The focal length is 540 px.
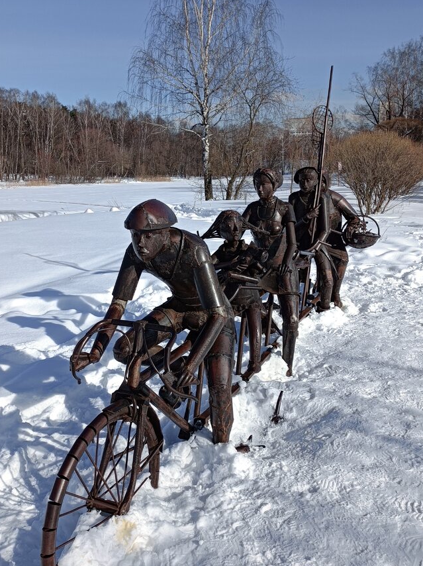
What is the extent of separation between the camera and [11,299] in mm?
6199

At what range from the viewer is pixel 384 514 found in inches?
104

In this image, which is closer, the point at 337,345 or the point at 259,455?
the point at 259,455

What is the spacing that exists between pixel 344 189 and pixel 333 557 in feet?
87.5

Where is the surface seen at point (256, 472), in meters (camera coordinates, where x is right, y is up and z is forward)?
(0.25, -1.04, 2.99)

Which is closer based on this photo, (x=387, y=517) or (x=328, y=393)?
(x=387, y=517)

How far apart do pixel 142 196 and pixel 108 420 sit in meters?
22.9

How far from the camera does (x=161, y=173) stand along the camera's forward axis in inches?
2194

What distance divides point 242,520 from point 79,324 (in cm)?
336

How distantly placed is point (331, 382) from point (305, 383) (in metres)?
0.20

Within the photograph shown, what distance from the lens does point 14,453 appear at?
3051 millimetres

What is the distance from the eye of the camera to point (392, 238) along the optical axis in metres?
11.6

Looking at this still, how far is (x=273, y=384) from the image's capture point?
13.6 ft

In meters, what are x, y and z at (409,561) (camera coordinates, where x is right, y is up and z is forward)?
(0.83, -1.17, 2.34)

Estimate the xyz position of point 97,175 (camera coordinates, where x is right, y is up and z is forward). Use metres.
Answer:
(-10.61, 9.96, 49.50)

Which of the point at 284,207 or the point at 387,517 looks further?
the point at 284,207

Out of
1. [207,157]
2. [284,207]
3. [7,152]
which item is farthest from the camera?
[7,152]

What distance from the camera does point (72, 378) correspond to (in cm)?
411

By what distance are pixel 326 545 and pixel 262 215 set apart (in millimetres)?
2918

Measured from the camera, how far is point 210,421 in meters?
3.15

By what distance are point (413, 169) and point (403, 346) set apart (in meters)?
13.8

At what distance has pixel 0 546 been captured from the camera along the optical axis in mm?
2369

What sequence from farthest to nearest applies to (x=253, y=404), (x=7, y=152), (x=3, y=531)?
(x=7, y=152)
(x=253, y=404)
(x=3, y=531)
